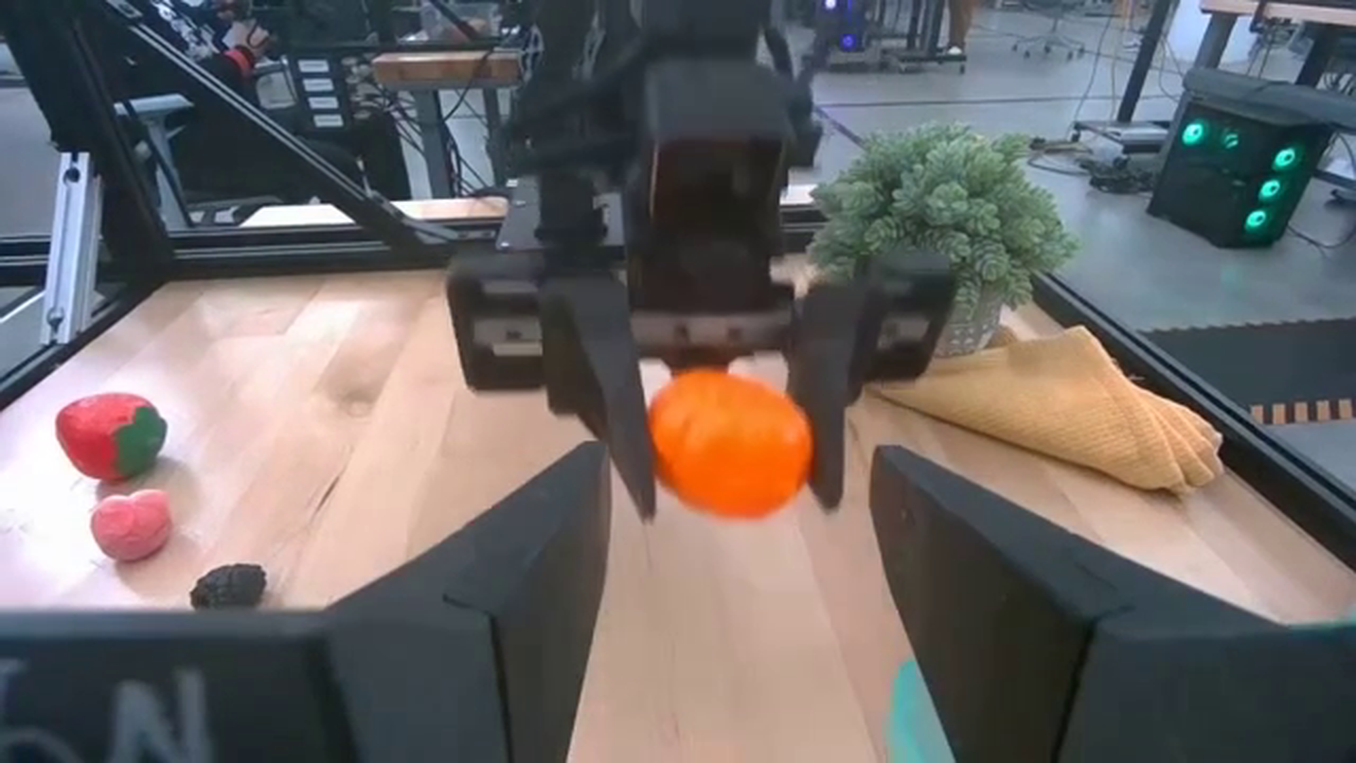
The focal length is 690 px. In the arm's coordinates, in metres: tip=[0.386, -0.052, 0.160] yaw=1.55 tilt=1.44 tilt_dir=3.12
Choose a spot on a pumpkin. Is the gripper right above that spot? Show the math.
Pumpkin: pixel (727, 422)
Where the gripper would land: below the image
Offset right in the image: about 0.004 m
Offset up in the image: about 0.083 m
Image right, in the arm's axes = (cos(yaw), sin(yaw)) = (cos(1.55), sin(1.55)) = (0.021, 1.000)
Image up, in the arm's axes = (-sin(yaw), cos(yaw)) = (-1.000, 0.021)
Move = offset right * image right + offset up * image up = 0.004 * (0.021, 1.000) + 0.083 * (-1.000, 0.021) = (-0.083, 0.006) m
Target = tip + move = (0.386, -0.052) + (-0.083, 0.006) = (0.303, -0.046) m
Distance to move = sqrt((-0.083)^2 + 0.006^2) = 0.083 m
Lined up (within 0.02 m)? 0.083 >= 0.02, so no
